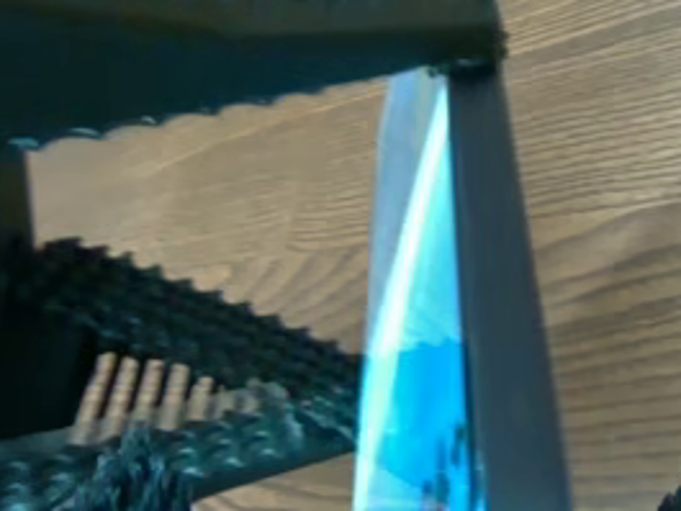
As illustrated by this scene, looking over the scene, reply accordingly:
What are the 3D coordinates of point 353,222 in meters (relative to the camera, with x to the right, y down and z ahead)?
(0.008, -0.019, 0.455)

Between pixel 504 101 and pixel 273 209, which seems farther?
pixel 273 209

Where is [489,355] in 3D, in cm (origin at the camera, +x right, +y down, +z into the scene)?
(1.3, 0.8, 7.0)

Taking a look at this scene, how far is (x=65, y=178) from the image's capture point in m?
0.710

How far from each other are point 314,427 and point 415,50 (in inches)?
3.14

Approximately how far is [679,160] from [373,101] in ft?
0.632

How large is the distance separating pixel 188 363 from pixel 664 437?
0.211 meters

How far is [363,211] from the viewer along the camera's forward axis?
453 millimetres

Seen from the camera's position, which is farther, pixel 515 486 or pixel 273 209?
pixel 273 209

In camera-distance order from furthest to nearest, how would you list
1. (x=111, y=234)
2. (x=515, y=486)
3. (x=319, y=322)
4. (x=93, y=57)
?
(x=111, y=234), (x=319, y=322), (x=93, y=57), (x=515, y=486)

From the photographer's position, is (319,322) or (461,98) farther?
(319,322)

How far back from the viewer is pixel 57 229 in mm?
693

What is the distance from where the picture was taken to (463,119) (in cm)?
9.6

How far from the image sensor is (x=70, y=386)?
0.160 metres

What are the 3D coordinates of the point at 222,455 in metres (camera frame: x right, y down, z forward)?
(-0.020, 0.034, 0.150)

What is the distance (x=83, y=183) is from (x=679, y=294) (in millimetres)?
503

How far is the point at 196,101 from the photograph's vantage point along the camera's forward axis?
0.317 feet

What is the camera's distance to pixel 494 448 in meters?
0.063

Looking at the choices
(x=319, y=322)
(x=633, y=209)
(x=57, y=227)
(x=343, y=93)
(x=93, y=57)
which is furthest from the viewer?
(x=57, y=227)

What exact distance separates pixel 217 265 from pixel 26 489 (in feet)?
1.280

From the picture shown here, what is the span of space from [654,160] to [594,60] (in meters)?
0.063

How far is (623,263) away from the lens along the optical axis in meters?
0.336

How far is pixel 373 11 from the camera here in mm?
102
